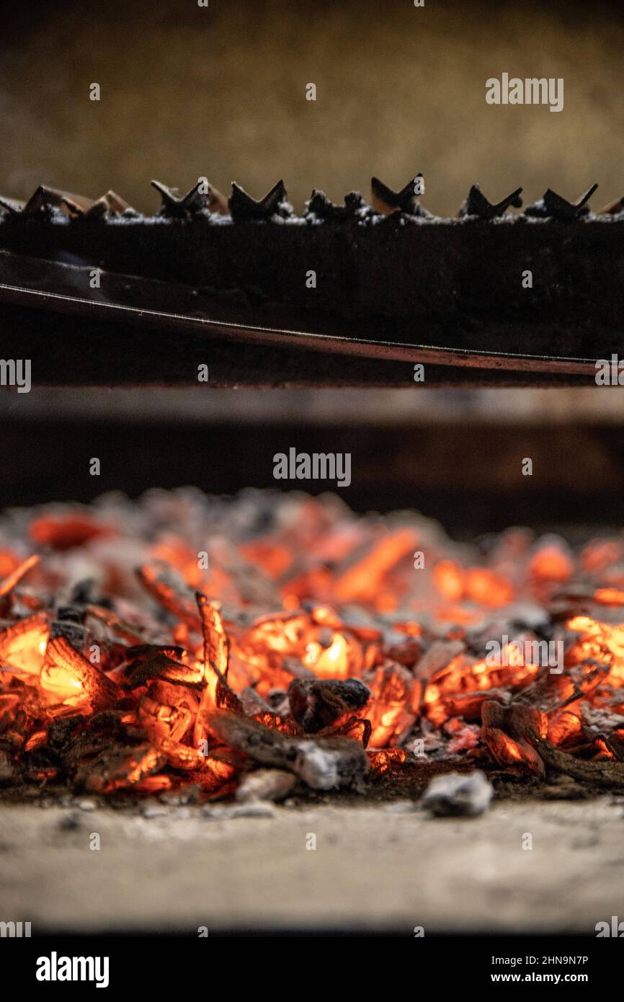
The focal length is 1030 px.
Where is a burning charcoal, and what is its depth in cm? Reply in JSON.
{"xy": [292, 750], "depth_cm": 42.3}
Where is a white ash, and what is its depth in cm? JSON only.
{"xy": [459, 794], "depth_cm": 39.9}
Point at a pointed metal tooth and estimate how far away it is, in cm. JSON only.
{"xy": [562, 205], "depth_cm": 43.3}
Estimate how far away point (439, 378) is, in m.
0.466
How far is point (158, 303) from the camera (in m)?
0.451
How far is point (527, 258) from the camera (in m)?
0.441
